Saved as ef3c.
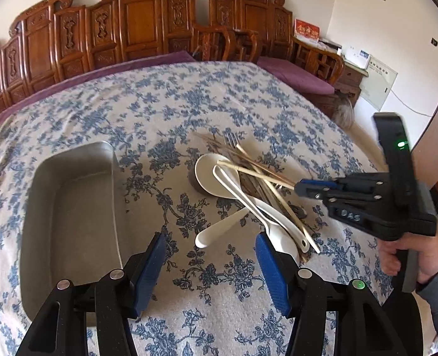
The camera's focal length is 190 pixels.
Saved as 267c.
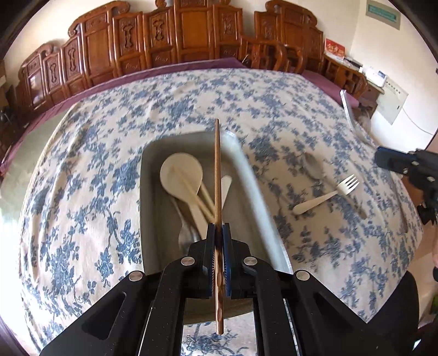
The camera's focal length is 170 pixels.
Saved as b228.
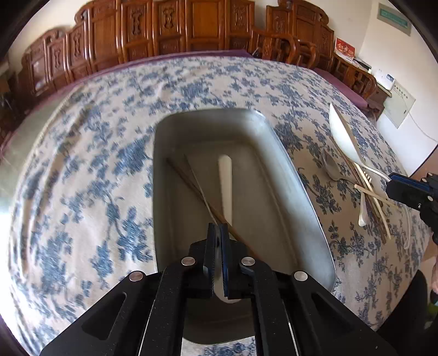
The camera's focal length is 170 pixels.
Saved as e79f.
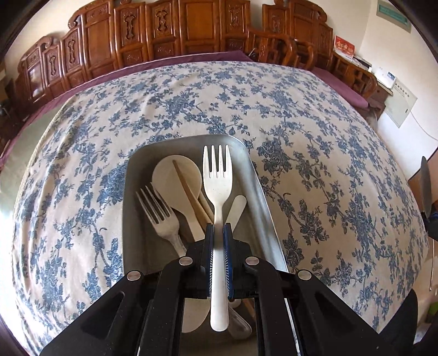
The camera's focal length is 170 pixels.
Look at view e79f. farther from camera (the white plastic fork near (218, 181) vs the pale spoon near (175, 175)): pale spoon
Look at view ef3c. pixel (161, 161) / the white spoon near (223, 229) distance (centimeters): 14.9
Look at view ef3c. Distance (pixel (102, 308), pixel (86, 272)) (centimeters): 16.3
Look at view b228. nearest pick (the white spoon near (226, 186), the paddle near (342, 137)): paddle
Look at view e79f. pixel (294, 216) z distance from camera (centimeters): 18.8
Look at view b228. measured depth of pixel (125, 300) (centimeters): 5.0
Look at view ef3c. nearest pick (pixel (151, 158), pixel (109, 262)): pixel (109, 262)
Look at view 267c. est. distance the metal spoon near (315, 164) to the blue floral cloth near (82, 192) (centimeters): 41.2
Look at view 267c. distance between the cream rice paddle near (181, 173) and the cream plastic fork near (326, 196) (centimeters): 22.2
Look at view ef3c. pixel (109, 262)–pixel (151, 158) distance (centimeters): 15.9
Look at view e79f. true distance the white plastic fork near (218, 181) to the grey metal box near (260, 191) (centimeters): 3.8
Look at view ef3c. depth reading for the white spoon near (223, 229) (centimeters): 17.2
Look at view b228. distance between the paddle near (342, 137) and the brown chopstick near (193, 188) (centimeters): 15.5
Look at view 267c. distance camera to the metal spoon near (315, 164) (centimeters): 26.7
